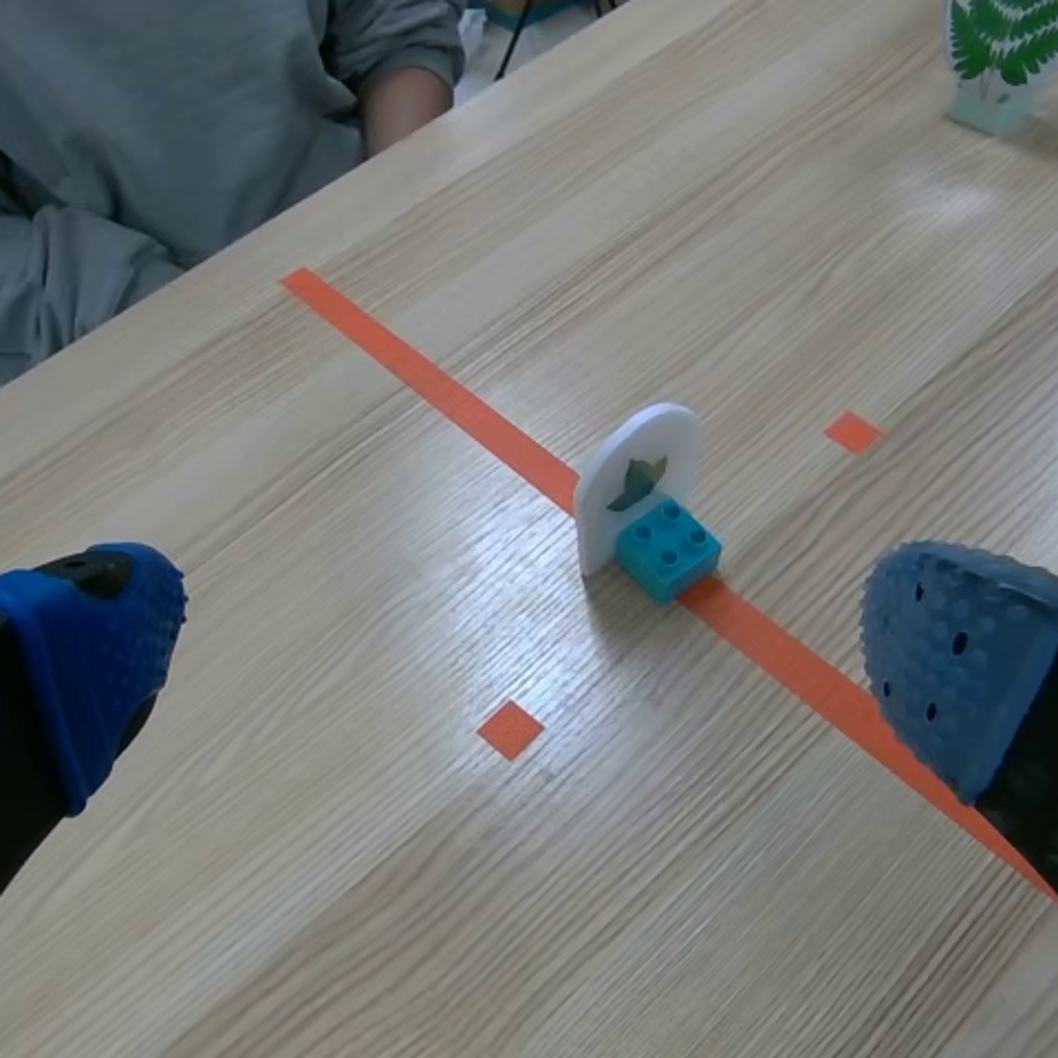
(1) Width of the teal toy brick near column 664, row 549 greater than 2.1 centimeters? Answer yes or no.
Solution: yes
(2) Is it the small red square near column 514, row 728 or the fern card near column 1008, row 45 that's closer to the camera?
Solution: the small red square
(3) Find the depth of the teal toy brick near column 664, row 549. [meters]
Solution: around 0.363 meters
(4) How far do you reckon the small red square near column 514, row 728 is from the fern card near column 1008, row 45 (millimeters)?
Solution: around 479 millimeters
